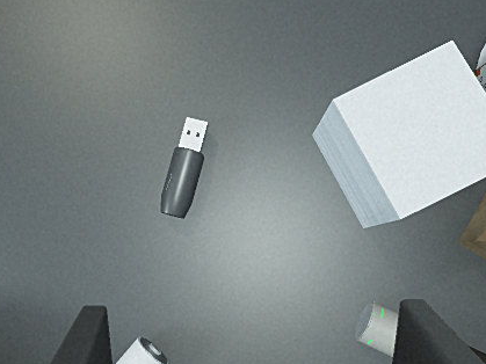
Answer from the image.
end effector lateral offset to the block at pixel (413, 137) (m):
right 0.050
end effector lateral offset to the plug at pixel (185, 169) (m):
left 0.018
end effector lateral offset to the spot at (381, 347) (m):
right 0.047
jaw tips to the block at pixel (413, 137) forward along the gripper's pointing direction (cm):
4.2
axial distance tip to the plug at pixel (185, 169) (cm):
6.9
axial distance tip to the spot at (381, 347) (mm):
38
